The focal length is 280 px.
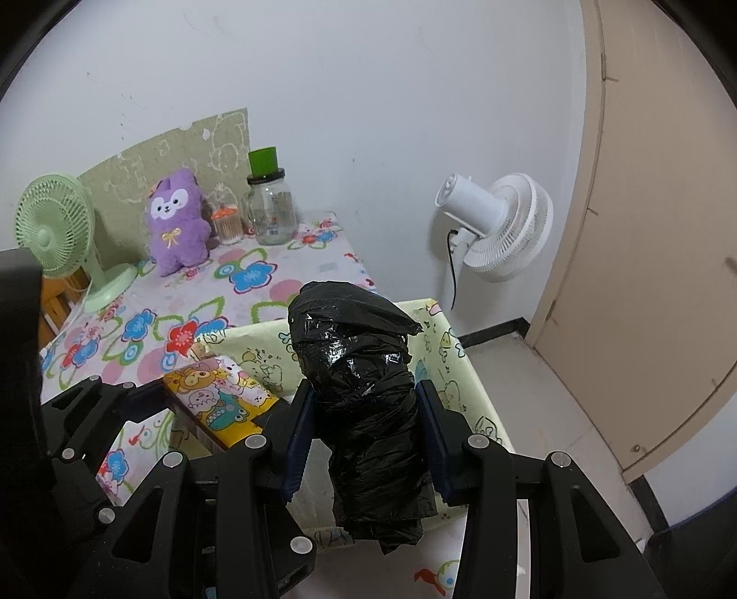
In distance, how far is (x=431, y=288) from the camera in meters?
0.924

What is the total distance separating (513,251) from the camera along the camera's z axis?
1.730 ft

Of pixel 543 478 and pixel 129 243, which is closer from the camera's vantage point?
pixel 543 478

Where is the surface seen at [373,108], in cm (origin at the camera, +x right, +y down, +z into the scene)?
(1.6, -47.0, 52.1)

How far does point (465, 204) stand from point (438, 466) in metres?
0.597

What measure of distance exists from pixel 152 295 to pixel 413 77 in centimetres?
73.1

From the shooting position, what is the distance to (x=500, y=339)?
129.8 centimetres

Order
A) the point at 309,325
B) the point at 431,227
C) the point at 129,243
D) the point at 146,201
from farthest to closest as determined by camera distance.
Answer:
the point at 431,227 > the point at 129,243 > the point at 146,201 > the point at 309,325

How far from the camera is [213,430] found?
10.9 centimetres

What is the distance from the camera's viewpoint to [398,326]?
0.381ft

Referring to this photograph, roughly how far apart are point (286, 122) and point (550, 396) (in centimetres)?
136.7

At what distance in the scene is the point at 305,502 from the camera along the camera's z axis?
18.5 cm

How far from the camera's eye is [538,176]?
73.8 cm

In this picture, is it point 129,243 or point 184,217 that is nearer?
point 184,217

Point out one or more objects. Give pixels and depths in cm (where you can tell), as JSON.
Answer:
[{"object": "white fan", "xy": [502, 226], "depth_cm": 57.0}, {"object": "bin", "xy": [465, 378], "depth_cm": 16.8}, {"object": "plush", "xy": [178, 221], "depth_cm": 44.4}, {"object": "green desk fan", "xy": [60, 231]}, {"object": "tissue pack", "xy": [221, 392], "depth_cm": 13.0}]

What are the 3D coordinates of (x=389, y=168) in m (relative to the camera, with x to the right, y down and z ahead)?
(0.057, -0.362, 0.631)

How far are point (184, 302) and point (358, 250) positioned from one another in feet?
1.562

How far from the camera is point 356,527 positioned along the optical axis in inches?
3.18
